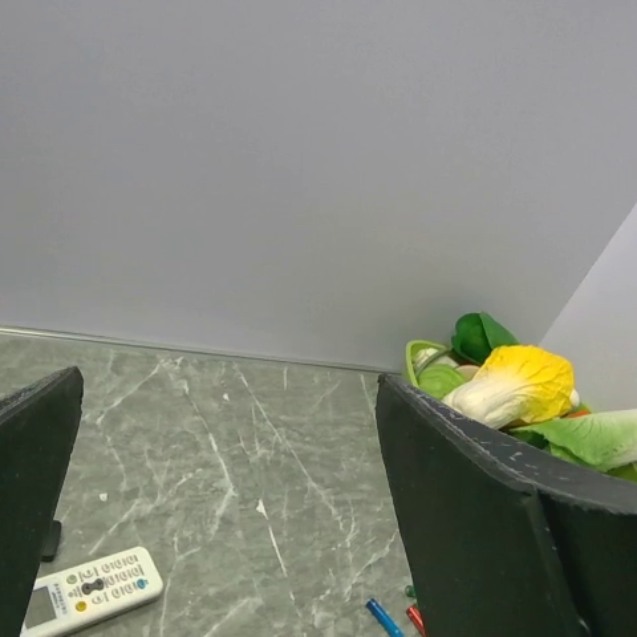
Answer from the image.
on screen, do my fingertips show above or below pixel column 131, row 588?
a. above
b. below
a. above
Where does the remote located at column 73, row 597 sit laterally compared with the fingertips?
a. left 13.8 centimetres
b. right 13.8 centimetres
a. left 13.8 centimetres
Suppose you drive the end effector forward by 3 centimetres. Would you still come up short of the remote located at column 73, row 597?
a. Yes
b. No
b. No
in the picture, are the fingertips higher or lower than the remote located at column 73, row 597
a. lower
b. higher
b. higher
